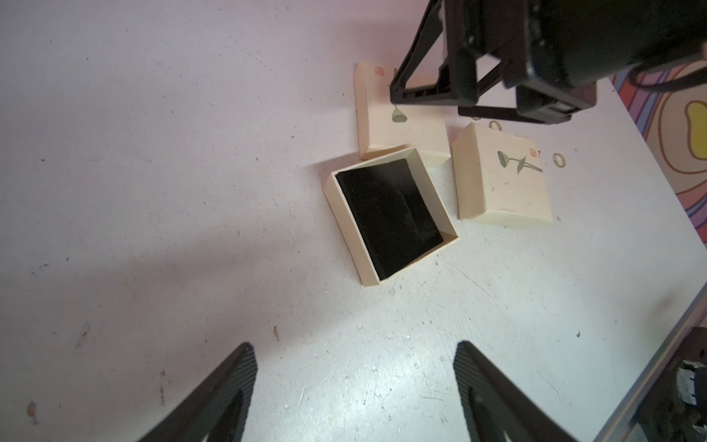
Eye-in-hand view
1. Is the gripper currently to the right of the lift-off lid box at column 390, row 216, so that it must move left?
No
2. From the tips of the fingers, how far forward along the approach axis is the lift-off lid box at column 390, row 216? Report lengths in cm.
Roughly 11.6 centimetres.
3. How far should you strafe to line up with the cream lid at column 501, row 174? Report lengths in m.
Just about 0.141 metres right.
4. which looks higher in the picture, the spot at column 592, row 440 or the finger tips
In the picture, the finger tips appear higher than the spot at column 592, row 440.
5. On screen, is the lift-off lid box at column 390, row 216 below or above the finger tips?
The lift-off lid box at column 390, row 216 appears above the finger tips in the camera image.
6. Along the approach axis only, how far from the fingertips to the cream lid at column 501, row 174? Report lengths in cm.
Looks like 16.6 centimetres.
